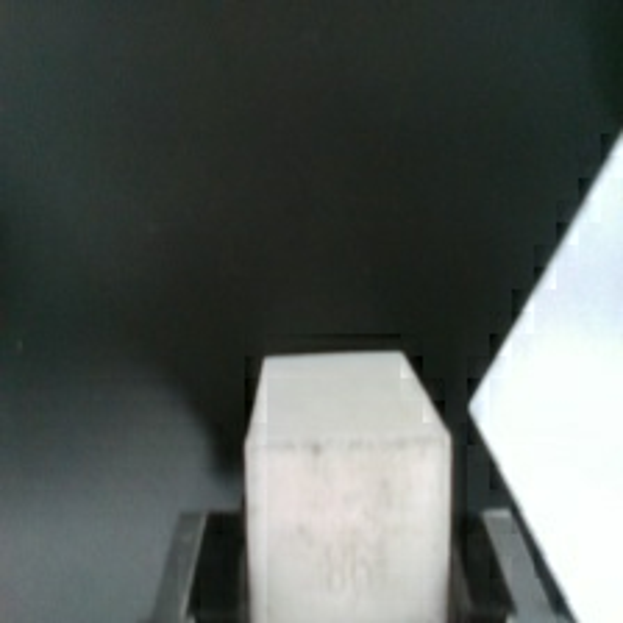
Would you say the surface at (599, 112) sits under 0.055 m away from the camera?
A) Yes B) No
B
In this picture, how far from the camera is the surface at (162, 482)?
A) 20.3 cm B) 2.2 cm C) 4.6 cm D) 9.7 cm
D
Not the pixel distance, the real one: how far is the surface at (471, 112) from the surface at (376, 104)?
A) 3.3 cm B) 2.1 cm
B
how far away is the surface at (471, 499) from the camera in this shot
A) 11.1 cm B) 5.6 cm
A
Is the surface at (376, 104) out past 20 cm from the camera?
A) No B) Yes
A
